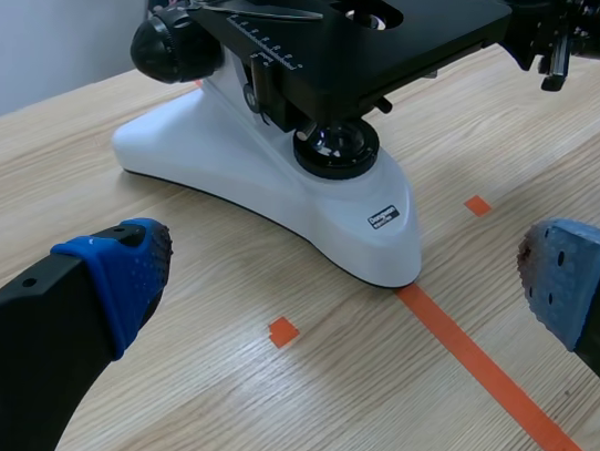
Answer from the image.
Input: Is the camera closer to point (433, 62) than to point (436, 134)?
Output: Yes.
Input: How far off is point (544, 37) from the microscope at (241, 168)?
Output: Approximately 24.7 centimeters.
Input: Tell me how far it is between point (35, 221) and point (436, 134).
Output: Approximately 39.4 centimeters.
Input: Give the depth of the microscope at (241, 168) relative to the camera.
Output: Approximately 35.1 centimeters.
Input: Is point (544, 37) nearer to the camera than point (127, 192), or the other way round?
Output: Point (544, 37).
